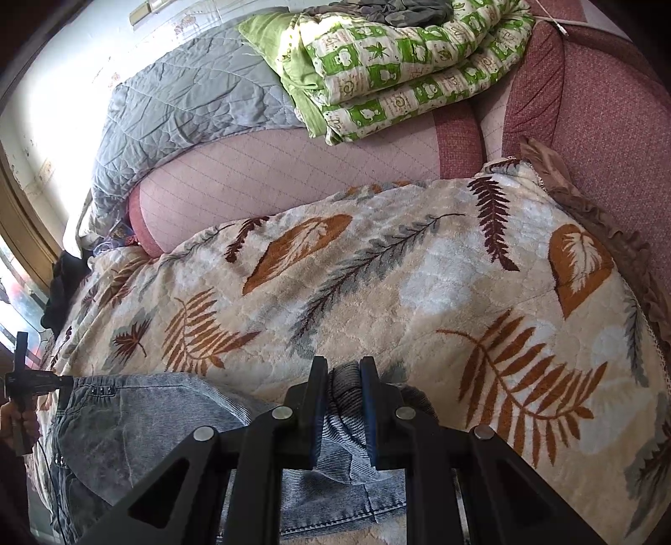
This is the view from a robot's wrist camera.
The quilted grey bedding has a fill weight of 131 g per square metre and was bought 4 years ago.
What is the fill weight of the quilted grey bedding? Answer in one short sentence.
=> Its fill weight is 131 g per square metre.
which one closer to camera, the blanket @ (378,294) or the spot @ (294,168)?
=> The blanket.
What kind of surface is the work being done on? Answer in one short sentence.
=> The work is being done on a soft, quilted cover with a leaf pattern.
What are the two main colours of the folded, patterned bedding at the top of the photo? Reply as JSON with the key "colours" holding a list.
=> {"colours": ["green", "white"]}
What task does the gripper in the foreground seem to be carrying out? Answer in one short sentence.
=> It seems to be handling or folding a denim garment.
